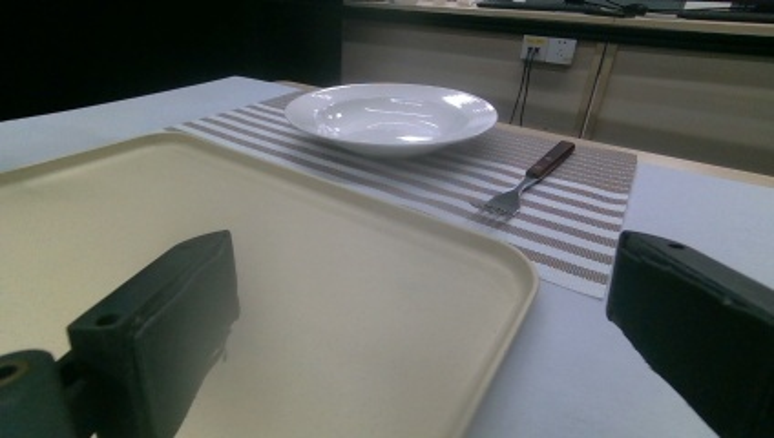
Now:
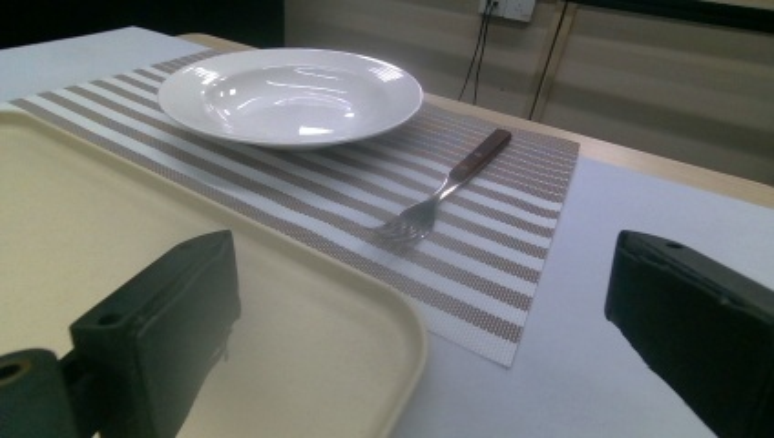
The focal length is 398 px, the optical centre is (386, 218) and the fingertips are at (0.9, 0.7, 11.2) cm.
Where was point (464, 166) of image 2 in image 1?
[538, 166]
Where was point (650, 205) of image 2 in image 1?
[713, 196]
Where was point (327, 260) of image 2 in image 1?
[443, 224]
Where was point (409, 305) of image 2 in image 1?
[516, 253]
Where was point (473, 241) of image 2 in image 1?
[555, 220]
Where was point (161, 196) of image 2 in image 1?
[299, 187]
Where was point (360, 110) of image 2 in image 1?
[442, 127]
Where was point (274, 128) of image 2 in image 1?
[375, 141]
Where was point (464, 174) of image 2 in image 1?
[539, 172]
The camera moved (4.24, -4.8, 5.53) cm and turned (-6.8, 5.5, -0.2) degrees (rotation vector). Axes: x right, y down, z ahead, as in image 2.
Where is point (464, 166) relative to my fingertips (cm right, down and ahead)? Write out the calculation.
In image 1: (538, 166)
Lens distortion: small
With the camera's turn undone = (538, 166) rotated by (6.8, -5.5, 0.2) degrees = (499, 120)
Parallax in y = 120 - 166 = -46 px
Pixels from centre = 120 - 218 = -98 px
Depth = (focal length * move down - pixels from centre * move ahead) / parallax = (398 * (-4.8) - (-98) * 5.53) / (-46) = (-1910.4 - (-541.94)) / (-46) = -1368.46 / (-46) = 29.7 cm
Right of the camera = (x - centre x) * depth / focal length = (464 - 386) * 29.7 / 398 = 5.8 cm
Down from the camera = (y - centre y) * depth / focal length = (166 - 218) * 29.7 / 398 = -3.9 cm
From the fingertips = (right, down, depth) - fingertips = (5.8, -3.9, 29.7) - (0.9, 0.7, 11.2) = (4.9, -4.6, 18.5) cm
Between the fingers? no
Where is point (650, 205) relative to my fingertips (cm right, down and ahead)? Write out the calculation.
In image 1: (713, 196)
Lens distortion: small
With the camera's turn undone = (713, 196) rotated by (6.8, -5.5, 0.2) degrees = (657, 152)
Parallax in y = 152 - 205 = -53 px
Pixels from centre = 152 - 218 = -66 px
Depth = (focal length * move down - pixels from centre * move ahead) / parallax = (398 * (-4.8) - (-66) * 5.53) / (-53) = (-1910.4 - (-364.98)) / (-53) = -1545.42 / (-53) = 29.2 cm
Right of the camera ~ 19.6 cm
Down from the camera ~ -1.0 cm
From the fingertips = (right, down, depth) - fingertips = (19.6, -1.0, 29.2) - (0.9, 0.7, 11.2) = (18.7, -1.7, 18.0) cm
Between the fingers? no
